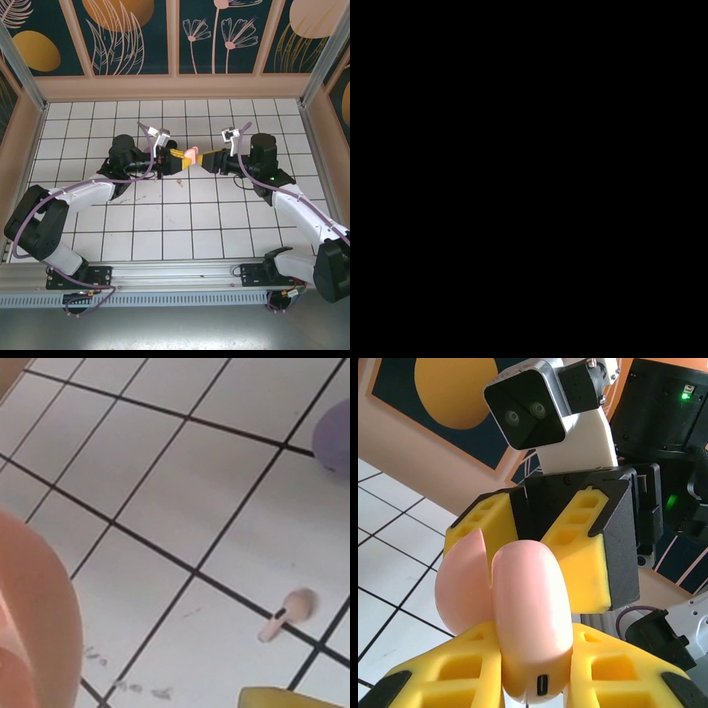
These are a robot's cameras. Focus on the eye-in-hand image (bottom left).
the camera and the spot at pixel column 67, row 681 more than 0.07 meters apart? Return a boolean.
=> true
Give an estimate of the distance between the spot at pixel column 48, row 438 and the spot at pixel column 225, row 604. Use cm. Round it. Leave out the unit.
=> 30
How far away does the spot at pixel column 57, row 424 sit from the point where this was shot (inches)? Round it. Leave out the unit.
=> 24
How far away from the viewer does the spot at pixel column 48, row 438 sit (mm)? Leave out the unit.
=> 612
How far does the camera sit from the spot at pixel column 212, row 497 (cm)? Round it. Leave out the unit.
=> 44
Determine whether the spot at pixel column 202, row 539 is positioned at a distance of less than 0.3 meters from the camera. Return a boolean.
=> false
